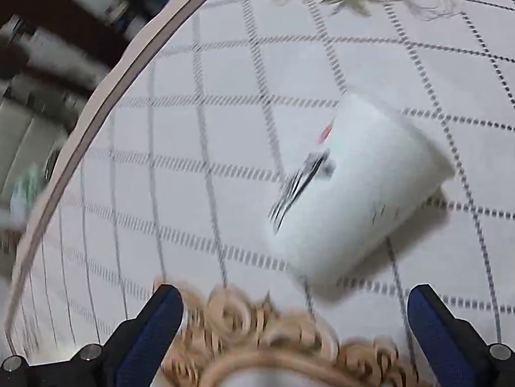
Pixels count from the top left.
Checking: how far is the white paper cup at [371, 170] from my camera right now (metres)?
about 0.140 metres
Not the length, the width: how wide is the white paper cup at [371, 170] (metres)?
about 0.058 metres
